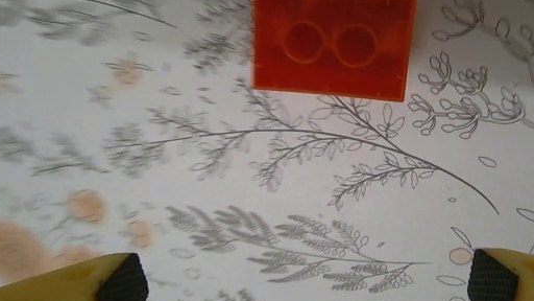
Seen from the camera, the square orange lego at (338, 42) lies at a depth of 123 mm.
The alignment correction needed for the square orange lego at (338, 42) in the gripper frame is 10 mm right and 39 mm up.
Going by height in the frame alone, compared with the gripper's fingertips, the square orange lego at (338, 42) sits higher.
